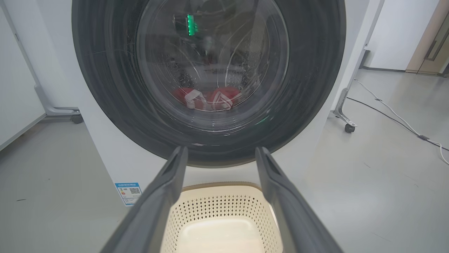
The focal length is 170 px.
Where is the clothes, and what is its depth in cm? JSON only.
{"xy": [210, 98], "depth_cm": 47.1}
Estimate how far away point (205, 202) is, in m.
0.505
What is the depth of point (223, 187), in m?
0.492
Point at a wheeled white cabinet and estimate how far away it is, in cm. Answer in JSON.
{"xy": [75, 117], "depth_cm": 96.8}
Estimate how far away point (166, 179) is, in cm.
7.8
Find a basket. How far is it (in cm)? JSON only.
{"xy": [221, 184], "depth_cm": 49.4}
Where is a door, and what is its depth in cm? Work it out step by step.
Location: (105, 88)
Opposite edges: (86, 83), (333, 83)
Size in the image = 333 - 86 = 247 px
Actual size ~ 44.5 cm
Depth = focal length * actual size / size in the image = 170 * 44.5 / 247 = 30.6 cm
